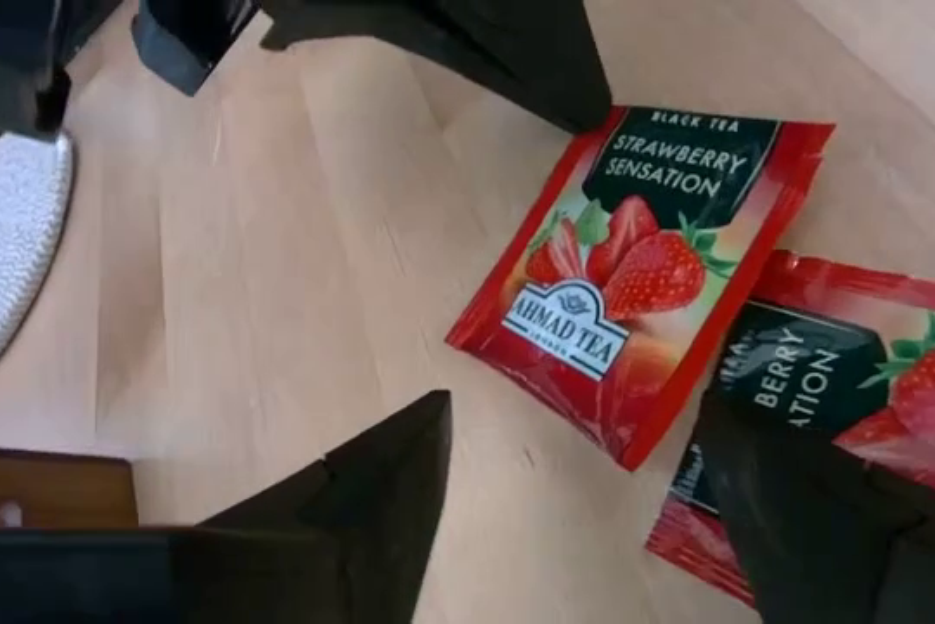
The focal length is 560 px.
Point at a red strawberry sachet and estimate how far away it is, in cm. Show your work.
Position in the image: (644, 276)
Opposite edges: (544, 403), (727, 116)
Apparent size = sqrt((727 - 544)**2 + (403 - 116)**2) = 340 px
Actual size ~ 7.7 cm
Distance = focal length * actual size / apparent size = 560 * 7.7 / 340 = 12.7 cm
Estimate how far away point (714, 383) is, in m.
0.11
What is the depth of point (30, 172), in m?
0.34
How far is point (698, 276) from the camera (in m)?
0.12
